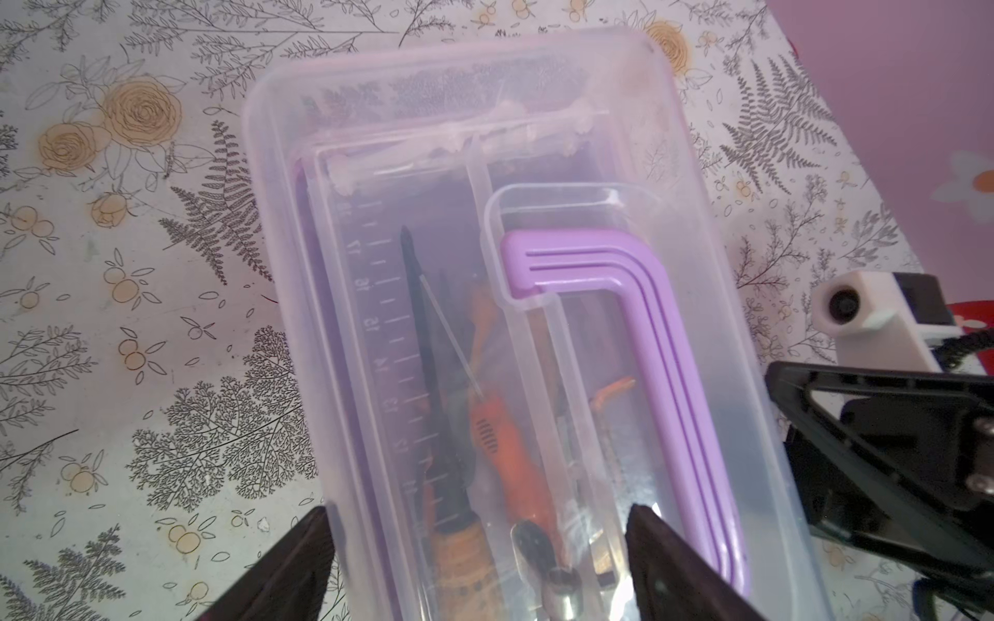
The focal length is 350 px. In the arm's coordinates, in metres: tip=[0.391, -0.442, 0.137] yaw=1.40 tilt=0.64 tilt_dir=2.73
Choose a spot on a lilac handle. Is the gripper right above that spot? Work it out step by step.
Lilac handle: at (560, 260)
Spot straight below the gripper: (443, 445)
Gap right in the picture ~ 0.025 m
Gap up in the picture ~ 0.070 m
Picture right, in the arm's axes = (cos(yaw), sin(yaw)) = (cos(1.40), sin(1.40)) = (0.170, 0.985)
Picture up, in the arm's axes = (-sin(yaw), cos(yaw)) = (-0.985, 0.170)
Move = gap right * picture right + gap up * picture up = 0.025 * (0.170, 0.985) + 0.070 * (-0.985, 0.170) = (-0.065, 0.037) m
New position = tip + move = (0.391, -0.442) + (-0.065, 0.037) = (0.326, -0.405) m
Length of the move = sqrt((-0.065)**2 + 0.037**2) = 0.075 m
Lined up (within 0.02 m)? 0.075 >= 0.02, so no
